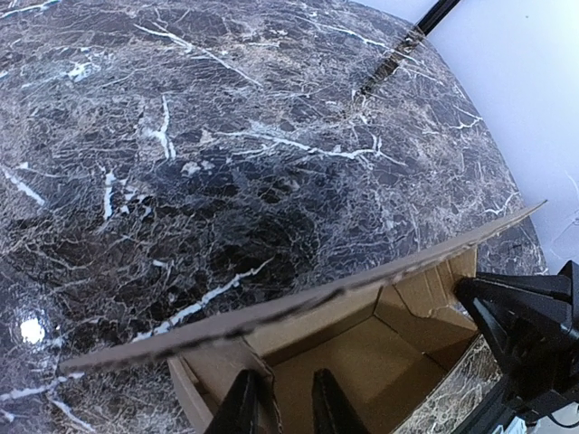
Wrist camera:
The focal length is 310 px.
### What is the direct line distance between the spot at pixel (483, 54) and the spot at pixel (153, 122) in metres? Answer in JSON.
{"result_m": 0.742}

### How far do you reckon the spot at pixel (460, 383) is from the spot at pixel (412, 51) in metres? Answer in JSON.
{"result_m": 0.577}

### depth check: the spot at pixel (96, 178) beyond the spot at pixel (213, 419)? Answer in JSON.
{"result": true}

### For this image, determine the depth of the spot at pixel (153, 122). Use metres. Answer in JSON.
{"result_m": 0.247}

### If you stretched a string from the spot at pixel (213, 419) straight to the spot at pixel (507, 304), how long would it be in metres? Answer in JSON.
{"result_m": 0.178}

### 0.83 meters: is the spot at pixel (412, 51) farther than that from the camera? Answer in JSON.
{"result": false}

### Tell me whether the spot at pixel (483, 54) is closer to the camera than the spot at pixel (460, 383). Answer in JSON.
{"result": false}

